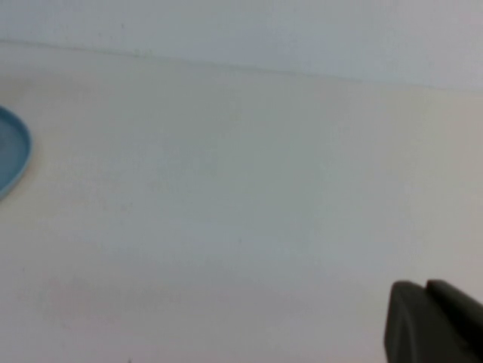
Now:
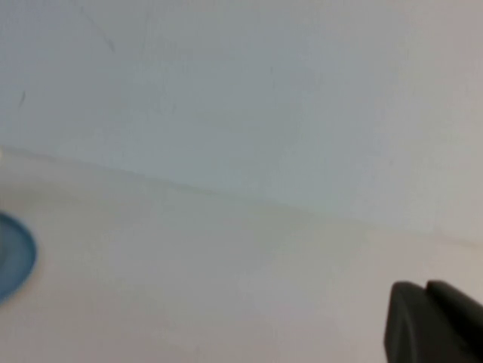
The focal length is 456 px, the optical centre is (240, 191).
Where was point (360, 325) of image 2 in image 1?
[431, 195]
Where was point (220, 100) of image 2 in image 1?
out of view
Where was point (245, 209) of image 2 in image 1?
[272, 94]
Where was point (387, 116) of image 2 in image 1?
out of view
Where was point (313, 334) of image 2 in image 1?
[376, 209]
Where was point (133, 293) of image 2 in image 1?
[151, 184]
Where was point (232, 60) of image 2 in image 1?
out of view
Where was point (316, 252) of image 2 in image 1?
[364, 128]
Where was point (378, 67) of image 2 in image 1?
out of view
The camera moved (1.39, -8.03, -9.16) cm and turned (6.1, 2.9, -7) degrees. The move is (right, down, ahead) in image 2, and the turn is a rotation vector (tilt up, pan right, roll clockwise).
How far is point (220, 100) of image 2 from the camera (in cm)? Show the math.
In image 1: out of view, so can't triangulate
Estimated depth ≈ 60.5 cm
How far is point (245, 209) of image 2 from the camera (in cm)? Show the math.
In image 1: (272, 94)
Lens distortion: small
Without the rotation = (272, 94) rotated by (-6.1, -2.9, 7) degrees = (257, 147)
Shift in y = 147 − 209 = -62 px
Pixels from centre = 147 − 191 = -44 px
Depth = (focal length × move down − pixels from centre × move ahead) / shift = (456 × (-8.03) − (-44) × (-9.16)) / (-62) = (-3661.68 − 403.04) / (-62) = -4064.72 / (-62) = 65.6 cm
